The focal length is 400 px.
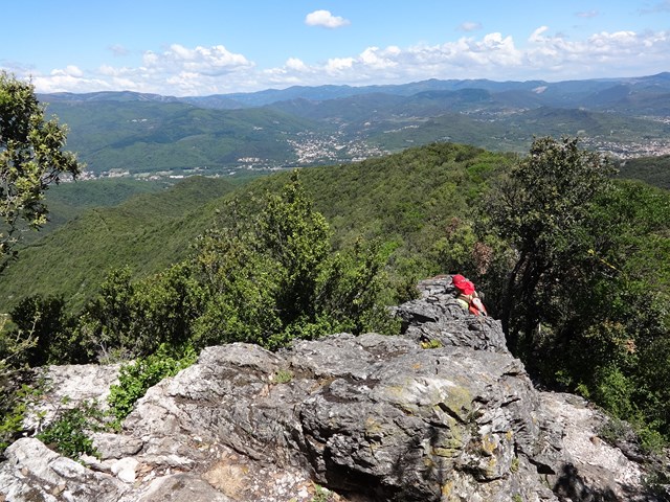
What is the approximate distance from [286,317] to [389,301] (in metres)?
9.50

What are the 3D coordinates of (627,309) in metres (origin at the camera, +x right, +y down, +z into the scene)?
(14.12, 2.80, 19.52)

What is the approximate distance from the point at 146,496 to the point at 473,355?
367 inches

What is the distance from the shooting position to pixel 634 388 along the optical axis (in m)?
19.2

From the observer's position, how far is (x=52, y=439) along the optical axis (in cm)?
973

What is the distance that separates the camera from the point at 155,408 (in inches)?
451

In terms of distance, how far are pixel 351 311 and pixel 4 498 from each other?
1296 cm

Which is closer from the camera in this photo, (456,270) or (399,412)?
(399,412)

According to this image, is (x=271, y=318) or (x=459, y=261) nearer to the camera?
(x=271, y=318)

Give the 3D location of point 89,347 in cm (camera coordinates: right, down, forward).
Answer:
(-1259, 497, 2075)

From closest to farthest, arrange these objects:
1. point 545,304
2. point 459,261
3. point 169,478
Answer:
1. point 169,478
2. point 545,304
3. point 459,261

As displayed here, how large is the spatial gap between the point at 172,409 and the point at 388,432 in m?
6.16

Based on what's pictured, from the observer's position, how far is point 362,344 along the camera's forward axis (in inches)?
563

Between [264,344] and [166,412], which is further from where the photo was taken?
[264,344]

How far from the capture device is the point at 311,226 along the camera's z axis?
18.2 meters

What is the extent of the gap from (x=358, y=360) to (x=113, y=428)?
713 cm

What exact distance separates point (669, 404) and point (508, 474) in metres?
13.3

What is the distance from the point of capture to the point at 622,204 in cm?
1947

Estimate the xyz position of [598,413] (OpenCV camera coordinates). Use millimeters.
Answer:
(11625, 7188, 17859)

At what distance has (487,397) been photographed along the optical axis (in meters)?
10.5

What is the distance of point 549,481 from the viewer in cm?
1202

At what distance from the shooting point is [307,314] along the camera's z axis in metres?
17.2

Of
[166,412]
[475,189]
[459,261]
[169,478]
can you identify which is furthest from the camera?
[475,189]
